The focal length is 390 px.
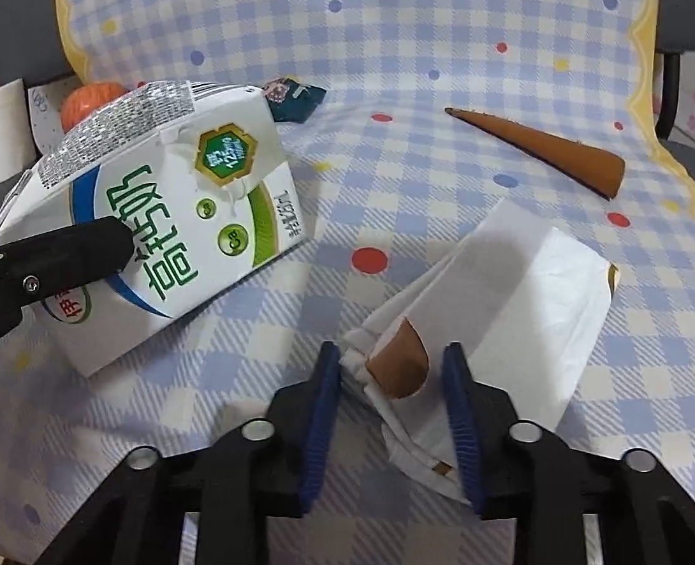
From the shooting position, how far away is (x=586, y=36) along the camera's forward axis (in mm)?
242

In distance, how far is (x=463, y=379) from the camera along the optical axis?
9.9 centimetres

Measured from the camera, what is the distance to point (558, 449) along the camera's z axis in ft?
0.222

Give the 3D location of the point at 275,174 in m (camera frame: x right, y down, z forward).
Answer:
(-0.027, -0.040, 0.141)

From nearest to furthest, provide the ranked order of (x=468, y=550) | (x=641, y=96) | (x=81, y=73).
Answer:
(x=468, y=550), (x=641, y=96), (x=81, y=73)

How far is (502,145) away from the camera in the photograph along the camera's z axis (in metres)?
0.243

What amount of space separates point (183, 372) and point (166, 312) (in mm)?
22

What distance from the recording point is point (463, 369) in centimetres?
10.4

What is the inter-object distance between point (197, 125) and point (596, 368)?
0.167 m

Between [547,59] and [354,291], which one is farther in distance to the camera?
[547,59]

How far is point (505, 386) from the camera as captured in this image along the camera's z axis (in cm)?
11.9

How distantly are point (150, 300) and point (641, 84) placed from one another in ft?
1.314

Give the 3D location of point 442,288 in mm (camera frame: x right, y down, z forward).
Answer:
(35, 2, 144)

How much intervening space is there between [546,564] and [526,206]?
18.5cm

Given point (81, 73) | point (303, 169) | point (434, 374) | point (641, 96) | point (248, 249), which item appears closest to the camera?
point (434, 374)

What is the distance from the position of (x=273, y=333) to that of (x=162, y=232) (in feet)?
0.172

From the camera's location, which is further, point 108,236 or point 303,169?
point 303,169

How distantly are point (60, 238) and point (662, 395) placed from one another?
21.3 centimetres

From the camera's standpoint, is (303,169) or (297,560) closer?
(297,560)

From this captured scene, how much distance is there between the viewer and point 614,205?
19.4 centimetres

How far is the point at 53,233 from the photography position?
3.56 inches

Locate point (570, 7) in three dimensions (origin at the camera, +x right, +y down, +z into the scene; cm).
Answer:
(18.3, -23.3, 23.0)

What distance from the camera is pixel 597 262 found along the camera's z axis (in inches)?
5.83
